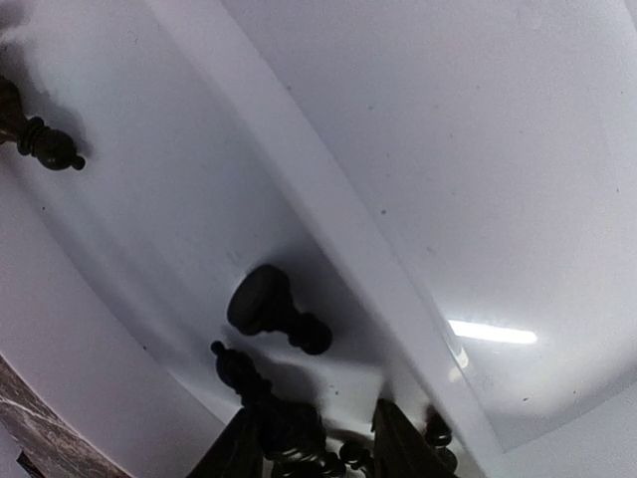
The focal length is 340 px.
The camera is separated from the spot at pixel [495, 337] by 3.0 inches.
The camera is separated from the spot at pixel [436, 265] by 2.8 inches.
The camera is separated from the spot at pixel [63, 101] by 2.5 inches.
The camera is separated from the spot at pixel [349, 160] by 2.5 inches.
